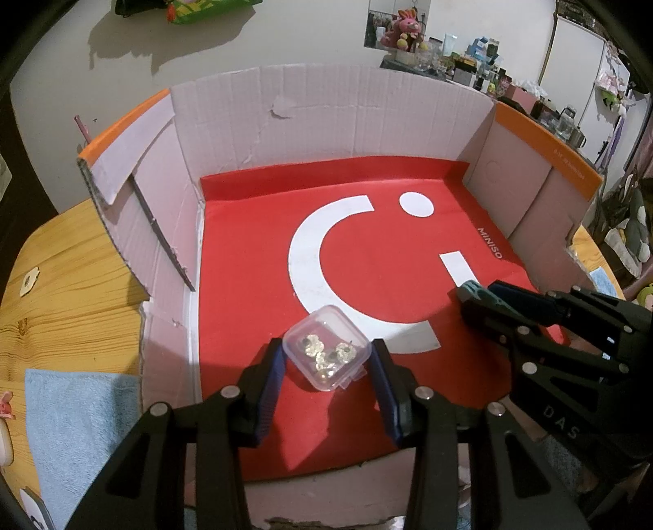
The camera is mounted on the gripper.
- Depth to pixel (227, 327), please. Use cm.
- 13.4 centimetres
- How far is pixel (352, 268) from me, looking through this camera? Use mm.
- 162 millimetres
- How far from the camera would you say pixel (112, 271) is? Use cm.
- 15.6 centimetres
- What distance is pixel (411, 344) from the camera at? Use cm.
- 13.3 centimetres
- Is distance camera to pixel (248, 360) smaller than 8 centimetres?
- no
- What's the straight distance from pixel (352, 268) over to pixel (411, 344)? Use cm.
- 6.1 centimetres
